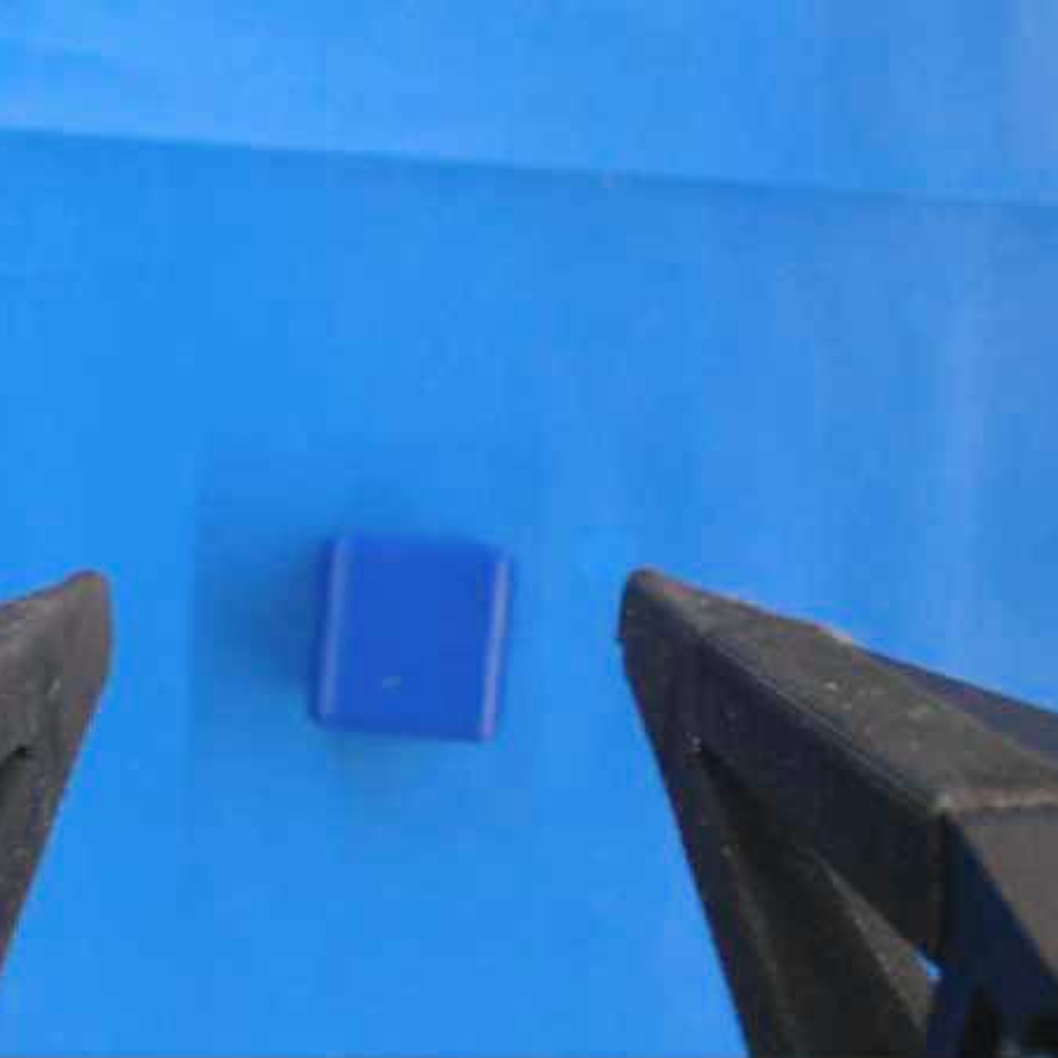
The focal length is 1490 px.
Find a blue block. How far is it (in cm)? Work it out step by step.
Pixel: (411, 636)
Opposite edges: (402, 735), (419, 536)
Apparent span = √((419 - 402)² + (735 - 536)²) = 200 px
True span ≈ 4.1 cm
Distance from the camera = focal length × true span / apparent span = 1490 × 4.1 / 200 = 30.5 cm
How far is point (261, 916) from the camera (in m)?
0.346
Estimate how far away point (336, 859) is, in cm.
34.6
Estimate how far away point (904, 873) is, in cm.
9.5
